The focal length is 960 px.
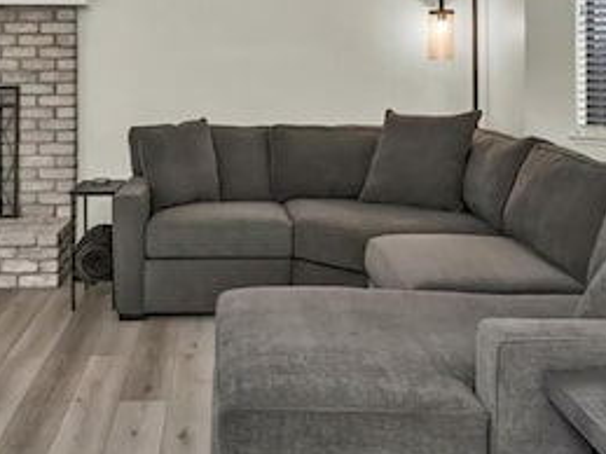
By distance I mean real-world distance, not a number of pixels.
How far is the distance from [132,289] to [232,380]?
8.44 ft

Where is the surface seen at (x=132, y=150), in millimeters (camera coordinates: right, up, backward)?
(-970, 432, -5368)

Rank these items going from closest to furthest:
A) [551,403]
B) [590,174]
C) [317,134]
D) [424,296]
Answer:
1. [551,403]
2. [424,296]
3. [590,174]
4. [317,134]

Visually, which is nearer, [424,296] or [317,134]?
[424,296]

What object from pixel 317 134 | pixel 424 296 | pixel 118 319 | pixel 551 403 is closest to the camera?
pixel 551 403

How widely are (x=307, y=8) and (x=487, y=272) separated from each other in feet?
9.52

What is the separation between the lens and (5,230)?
539 centimetres

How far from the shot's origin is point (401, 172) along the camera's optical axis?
5.21 metres

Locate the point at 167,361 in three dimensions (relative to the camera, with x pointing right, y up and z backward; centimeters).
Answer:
(-57, -56, -400)

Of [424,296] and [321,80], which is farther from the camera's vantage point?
[321,80]

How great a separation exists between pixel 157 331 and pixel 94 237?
865 millimetres

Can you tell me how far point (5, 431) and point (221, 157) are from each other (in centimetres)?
260

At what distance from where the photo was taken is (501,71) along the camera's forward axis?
5694 millimetres

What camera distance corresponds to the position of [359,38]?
19.6 ft

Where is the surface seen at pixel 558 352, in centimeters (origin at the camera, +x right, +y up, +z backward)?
(55, -27, -212)

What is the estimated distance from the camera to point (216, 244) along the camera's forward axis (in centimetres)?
475

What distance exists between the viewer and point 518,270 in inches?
141

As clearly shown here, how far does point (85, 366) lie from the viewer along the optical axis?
392 cm

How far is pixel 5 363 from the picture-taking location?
154 inches

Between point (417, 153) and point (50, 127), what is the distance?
2263mm

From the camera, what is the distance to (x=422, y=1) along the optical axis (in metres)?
5.97

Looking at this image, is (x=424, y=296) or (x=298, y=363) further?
(x=424, y=296)

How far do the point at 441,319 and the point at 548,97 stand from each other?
271cm
